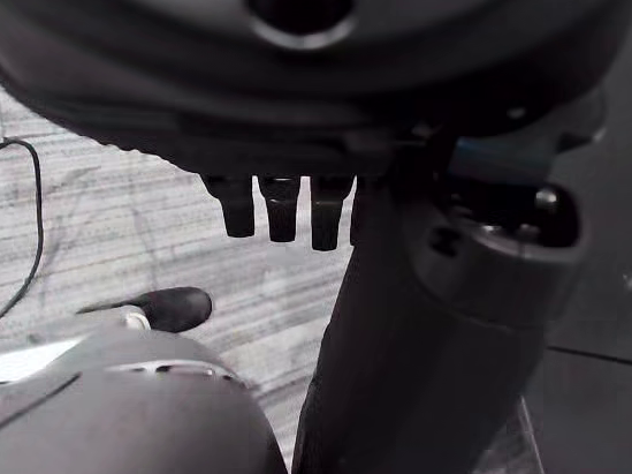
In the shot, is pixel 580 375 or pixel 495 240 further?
pixel 580 375

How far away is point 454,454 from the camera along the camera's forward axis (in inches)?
2.63

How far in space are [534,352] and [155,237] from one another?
619mm

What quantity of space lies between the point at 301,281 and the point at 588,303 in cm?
42.6

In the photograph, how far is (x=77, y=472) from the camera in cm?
8.5

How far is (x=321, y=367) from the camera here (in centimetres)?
9.5

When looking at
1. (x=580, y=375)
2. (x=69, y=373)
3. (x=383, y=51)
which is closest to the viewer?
(x=383, y=51)

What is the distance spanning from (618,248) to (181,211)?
594 mm

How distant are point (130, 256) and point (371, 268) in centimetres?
59.7

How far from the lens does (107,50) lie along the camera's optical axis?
0.152 feet

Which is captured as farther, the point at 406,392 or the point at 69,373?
the point at 69,373

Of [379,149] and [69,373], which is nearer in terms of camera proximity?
[379,149]

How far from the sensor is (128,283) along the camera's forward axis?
566mm

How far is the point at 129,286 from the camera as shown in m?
0.565

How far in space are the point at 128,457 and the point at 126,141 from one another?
8.0cm

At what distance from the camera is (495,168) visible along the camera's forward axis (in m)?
0.051

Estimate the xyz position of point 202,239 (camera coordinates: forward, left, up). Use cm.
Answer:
(60.8, 19.7, -0.5)

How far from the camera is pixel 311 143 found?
0.061 metres

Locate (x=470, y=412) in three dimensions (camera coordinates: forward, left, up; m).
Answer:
(0.060, -0.027, -0.031)

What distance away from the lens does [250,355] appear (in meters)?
0.594

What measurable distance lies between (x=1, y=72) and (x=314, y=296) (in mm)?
605

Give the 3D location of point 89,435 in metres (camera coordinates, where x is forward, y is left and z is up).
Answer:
(0.098, 0.064, -0.056)

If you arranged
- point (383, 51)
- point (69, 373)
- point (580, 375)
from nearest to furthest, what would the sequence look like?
point (383, 51) → point (69, 373) → point (580, 375)
